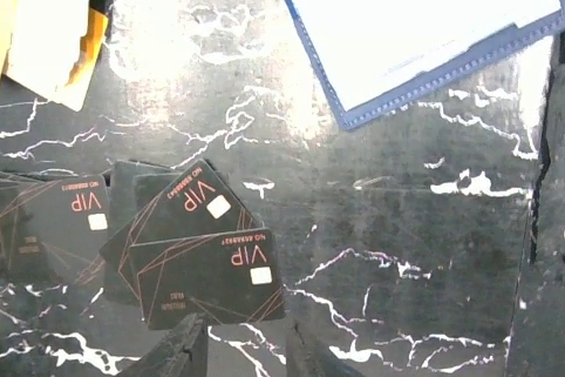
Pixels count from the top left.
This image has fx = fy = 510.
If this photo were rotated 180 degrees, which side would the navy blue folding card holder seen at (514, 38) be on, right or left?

left

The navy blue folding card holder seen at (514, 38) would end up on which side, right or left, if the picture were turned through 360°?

right

